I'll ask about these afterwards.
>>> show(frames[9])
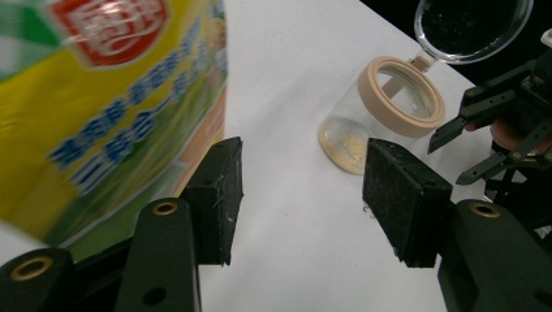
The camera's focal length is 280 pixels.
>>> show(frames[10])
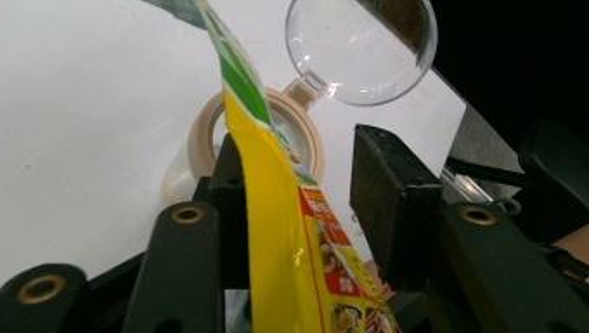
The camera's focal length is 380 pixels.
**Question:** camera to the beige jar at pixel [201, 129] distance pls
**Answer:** From the lens, the beige jar at pixel [201, 129] is about 7.7 inches away.

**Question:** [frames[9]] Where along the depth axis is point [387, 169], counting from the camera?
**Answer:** The estimated depth of point [387, 169] from the camera is 3.4 inches.

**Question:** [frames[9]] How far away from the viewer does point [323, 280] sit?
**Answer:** The distance from the camera to point [323, 280] is 9.1 inches.

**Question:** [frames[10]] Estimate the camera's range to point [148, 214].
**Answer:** The distance from the camera to point [148, 214] is 10.1 inches.

